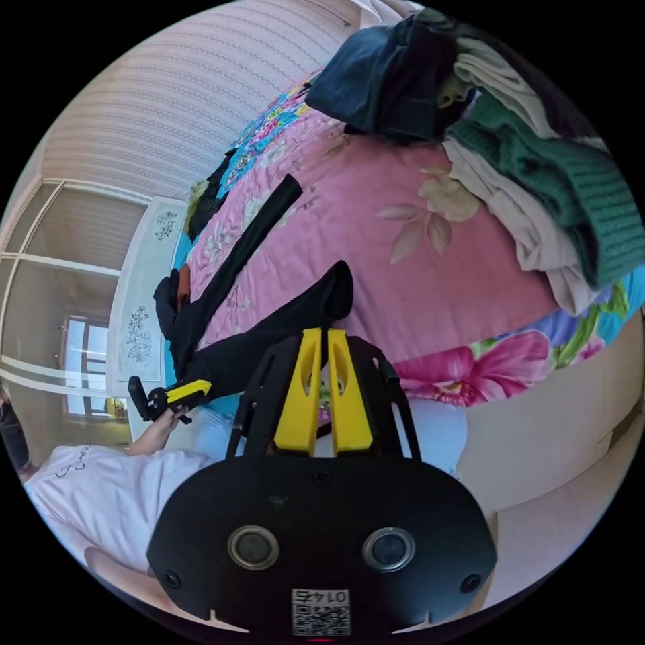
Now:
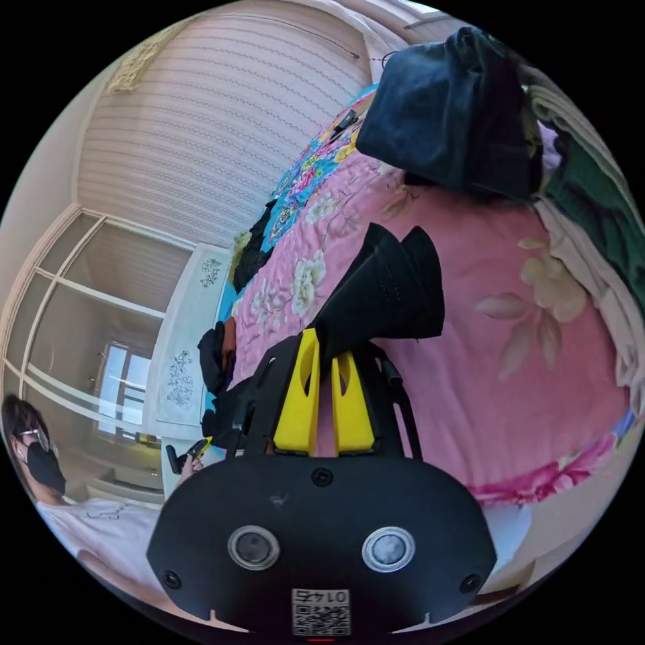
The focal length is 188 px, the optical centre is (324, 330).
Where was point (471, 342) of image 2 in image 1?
[370, 239]
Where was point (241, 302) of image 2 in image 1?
[195, 249]
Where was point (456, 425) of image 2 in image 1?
[359, 304]
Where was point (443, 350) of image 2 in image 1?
[348, 247]
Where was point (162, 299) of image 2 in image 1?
[117, 258]
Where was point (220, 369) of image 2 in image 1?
[175, 313]
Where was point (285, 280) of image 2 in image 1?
[236, 219]
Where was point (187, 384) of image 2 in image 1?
[145, 340]
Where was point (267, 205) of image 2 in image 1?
[227, 154]
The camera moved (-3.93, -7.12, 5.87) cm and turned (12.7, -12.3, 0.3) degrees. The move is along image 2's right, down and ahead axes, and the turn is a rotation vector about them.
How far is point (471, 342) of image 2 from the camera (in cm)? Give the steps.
In image 1: (370, 239)
Lens distortion: too large to triangulate
Depth by eye ≈ 14.3 cm
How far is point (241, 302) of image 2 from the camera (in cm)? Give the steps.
In image 1: (195, 249)
Lens distortion: too large to triangulate
Depth by eye ≈ 87.5 cm
